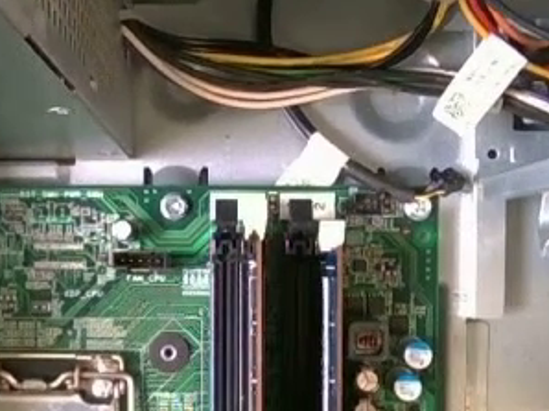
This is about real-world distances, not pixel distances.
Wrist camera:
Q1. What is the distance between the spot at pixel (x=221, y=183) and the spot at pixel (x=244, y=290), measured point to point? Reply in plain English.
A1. About 0.038 m.

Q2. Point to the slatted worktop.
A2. No slatted worktop in view, so I can't say.

